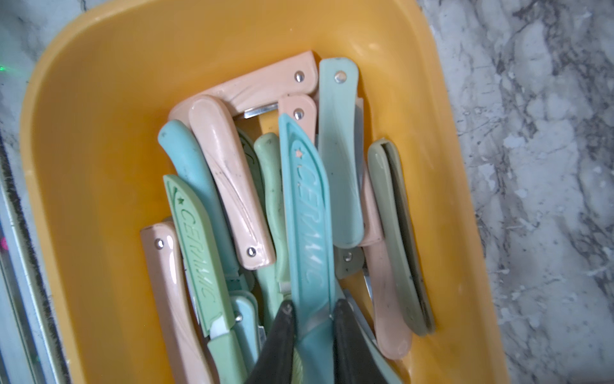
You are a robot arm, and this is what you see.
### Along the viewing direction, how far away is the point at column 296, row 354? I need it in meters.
0.083

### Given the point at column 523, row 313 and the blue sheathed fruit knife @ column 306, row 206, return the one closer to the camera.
blue sheathed fruit knife @ column 306, row 206

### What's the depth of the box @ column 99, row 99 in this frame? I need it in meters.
0.100

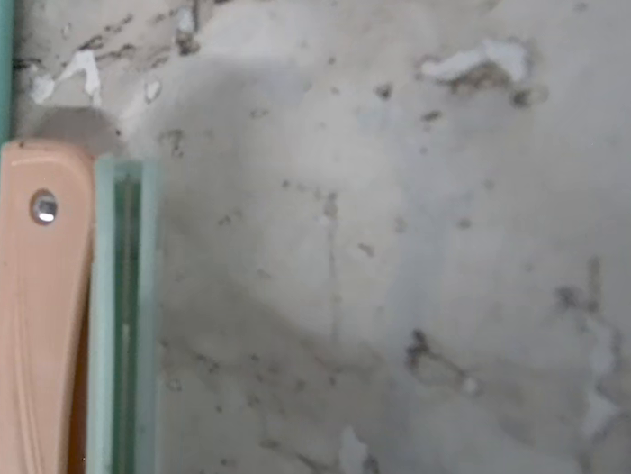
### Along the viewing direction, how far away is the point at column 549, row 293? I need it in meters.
0.089

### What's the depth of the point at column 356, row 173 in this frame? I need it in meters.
0.093

